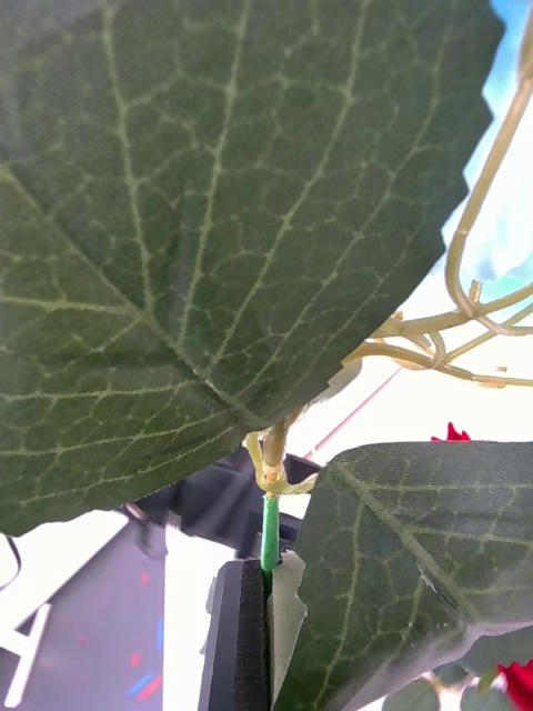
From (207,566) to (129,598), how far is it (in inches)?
76.09

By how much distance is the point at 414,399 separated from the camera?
0.56 metres

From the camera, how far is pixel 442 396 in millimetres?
524

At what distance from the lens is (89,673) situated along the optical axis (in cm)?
201.2

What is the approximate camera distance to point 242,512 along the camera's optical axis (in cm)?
28.5

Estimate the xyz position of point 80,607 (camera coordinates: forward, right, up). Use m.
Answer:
(2.509, -1.047, -1.453)

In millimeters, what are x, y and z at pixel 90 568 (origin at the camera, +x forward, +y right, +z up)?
(2768, -1089, -1352)

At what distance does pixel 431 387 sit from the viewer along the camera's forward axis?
0.55 meters

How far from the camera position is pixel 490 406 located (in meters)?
0.46

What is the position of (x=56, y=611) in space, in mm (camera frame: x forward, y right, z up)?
(2695, -1278, -1590)

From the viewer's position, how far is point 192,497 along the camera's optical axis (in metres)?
0.30

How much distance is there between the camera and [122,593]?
2.29 m

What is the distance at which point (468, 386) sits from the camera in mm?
505

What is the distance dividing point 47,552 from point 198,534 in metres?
2.96

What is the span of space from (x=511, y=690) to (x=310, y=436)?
34.8cm

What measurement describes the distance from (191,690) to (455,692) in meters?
0.32

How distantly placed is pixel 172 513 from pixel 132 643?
2.07 m
